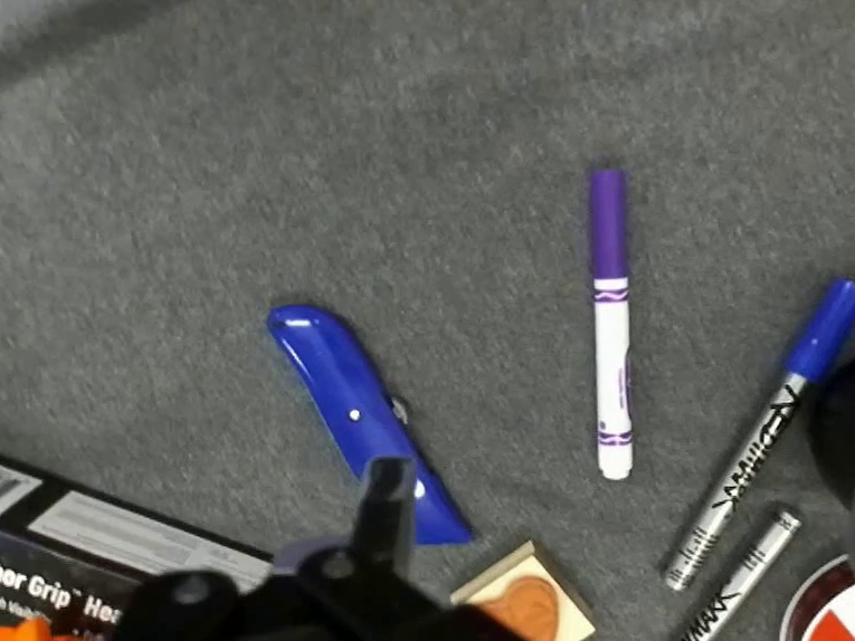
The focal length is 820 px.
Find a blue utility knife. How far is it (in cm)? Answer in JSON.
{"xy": [322, 347], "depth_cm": 36.3}
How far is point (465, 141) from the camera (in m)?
0.35
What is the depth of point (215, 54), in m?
0.34
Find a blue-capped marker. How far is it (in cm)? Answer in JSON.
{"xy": [843, 303], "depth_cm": 35.0}
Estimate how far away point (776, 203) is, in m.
0.35
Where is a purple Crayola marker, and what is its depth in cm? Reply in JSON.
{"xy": [609, 180], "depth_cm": 34.2}
